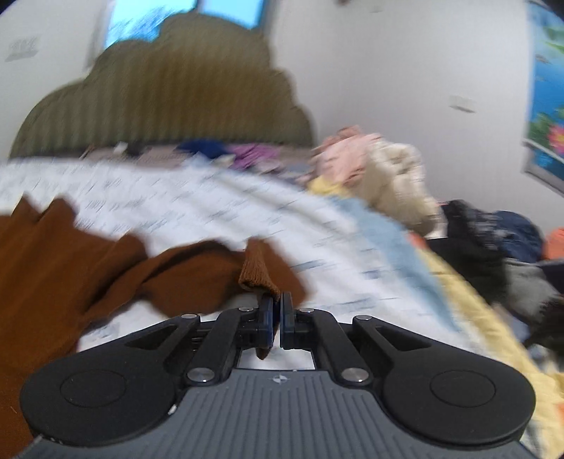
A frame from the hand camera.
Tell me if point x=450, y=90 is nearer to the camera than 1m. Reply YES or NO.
NO

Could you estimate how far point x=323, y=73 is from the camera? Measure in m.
2.001m

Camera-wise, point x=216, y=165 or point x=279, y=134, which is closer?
Point x=216, y=165

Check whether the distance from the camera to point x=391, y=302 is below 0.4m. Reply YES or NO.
YES

